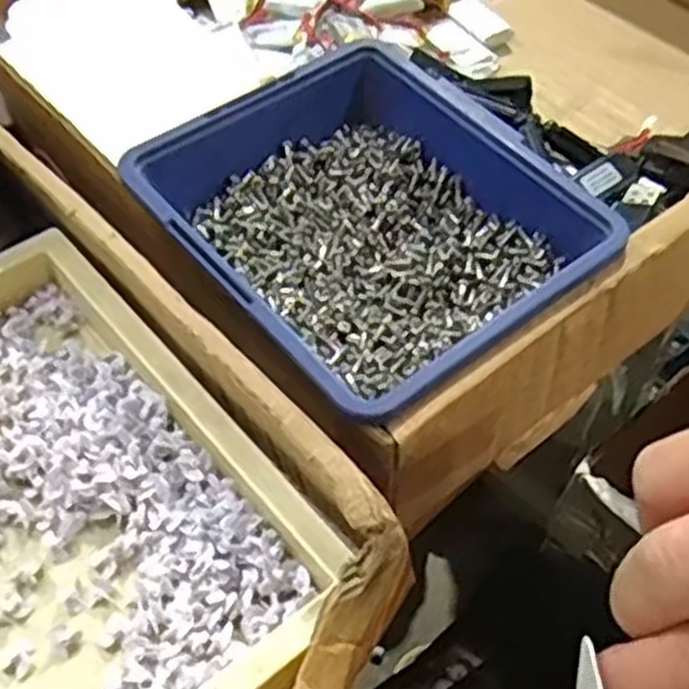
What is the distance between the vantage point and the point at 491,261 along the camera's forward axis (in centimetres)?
30.7

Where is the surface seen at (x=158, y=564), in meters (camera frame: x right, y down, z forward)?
(-0.057, 0.067, 0.257)

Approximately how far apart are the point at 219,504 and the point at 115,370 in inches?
2.78

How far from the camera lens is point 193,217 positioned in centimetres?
31.6

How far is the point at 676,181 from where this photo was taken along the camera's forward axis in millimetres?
354

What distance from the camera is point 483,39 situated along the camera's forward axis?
0.44m

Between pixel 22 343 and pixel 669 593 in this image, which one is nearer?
pixel 669 593

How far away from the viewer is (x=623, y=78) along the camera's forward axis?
0.43m

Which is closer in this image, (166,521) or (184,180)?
(166,521)

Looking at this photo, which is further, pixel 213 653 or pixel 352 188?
pixel 352 188

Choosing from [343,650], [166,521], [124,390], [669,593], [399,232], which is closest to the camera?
[669,593]

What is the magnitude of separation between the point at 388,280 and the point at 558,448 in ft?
2.45

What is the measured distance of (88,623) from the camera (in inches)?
9.86

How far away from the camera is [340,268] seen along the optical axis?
314mm

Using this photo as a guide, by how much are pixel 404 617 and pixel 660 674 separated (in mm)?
865

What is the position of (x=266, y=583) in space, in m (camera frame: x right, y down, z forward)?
(-0.023, 0.071, 0.250)

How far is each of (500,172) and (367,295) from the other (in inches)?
2.64

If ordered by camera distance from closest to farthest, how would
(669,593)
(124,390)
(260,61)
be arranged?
(669,593)
(124,390)
(260,61)

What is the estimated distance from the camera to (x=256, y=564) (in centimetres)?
25.5

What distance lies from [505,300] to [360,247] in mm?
61

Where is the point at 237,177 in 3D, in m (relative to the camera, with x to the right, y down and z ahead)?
(-0.041, -0.063, 0.323)

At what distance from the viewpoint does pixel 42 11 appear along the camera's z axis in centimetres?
43.2

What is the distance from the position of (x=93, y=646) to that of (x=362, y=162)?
0.20 metres
